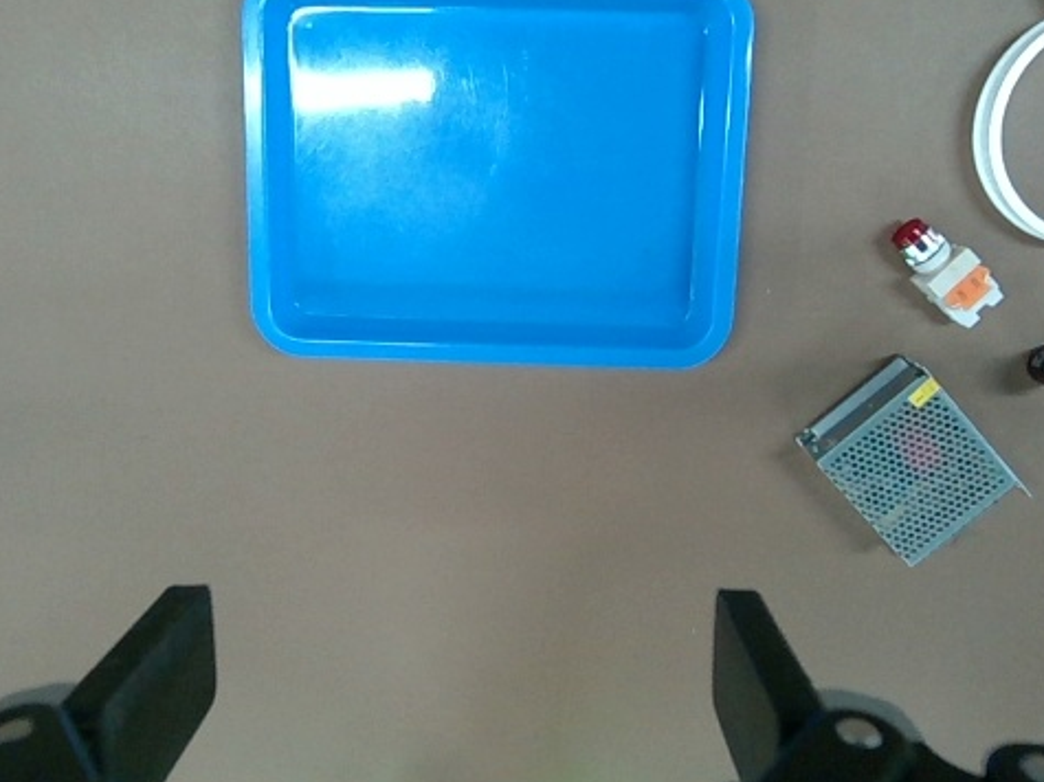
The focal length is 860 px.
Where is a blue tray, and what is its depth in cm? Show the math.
Location: (497, 150)
Edge pixels: (248, 158), (742, 169)
Apparent span = √((742 - 248)² + (169 - 158)²) = 494 px
Physical span ≈ 33.3 cm
Depth = focal length · physical span / apparent span = 860 · 33.3 / 494 = 58.0 cm
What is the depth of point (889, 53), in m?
0.579
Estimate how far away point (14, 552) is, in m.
0.660
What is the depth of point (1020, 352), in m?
0.616
